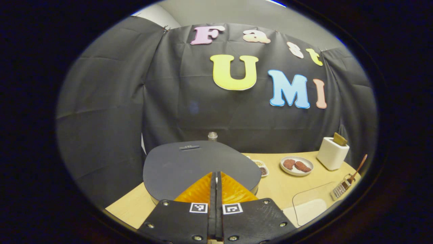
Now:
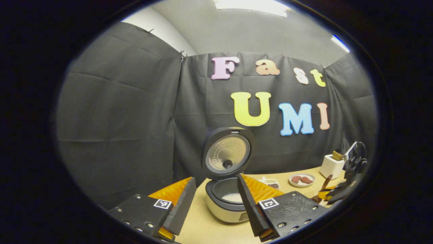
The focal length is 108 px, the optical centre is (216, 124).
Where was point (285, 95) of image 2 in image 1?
[275, 63]
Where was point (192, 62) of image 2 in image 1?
[174, 33]
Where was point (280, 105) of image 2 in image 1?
[269, 71]
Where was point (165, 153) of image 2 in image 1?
[133, 125]
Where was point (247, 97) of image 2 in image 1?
[229, 59]
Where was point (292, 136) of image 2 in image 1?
[284, 108]
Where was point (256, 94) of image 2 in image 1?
[241, 57]
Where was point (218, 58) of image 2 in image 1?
[201, 27]
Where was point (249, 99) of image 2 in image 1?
[231, 61]
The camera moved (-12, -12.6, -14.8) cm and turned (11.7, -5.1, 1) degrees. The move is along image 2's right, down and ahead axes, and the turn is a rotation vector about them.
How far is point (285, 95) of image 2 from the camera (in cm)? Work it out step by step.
In image 1: (275, 63)
Lens distortion: too large to triangulate
Depth by eye ≈ 82.1 cm
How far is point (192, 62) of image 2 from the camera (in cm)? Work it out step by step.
In image 1: (174, 33)
Lens distortion: too large to triangulate
Depth by eye ≈ 105.2 cm
